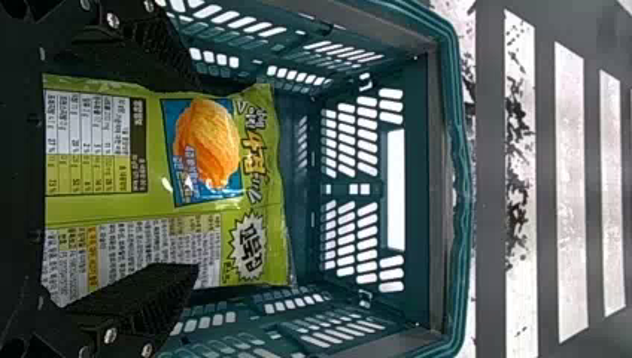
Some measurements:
the green snack bag at [185, 208] depth estimate:
212 mm
estimated depth of the crate at [447, 185]:
199 mm
viewer distance to the surface at [233, 190]:
233 mm
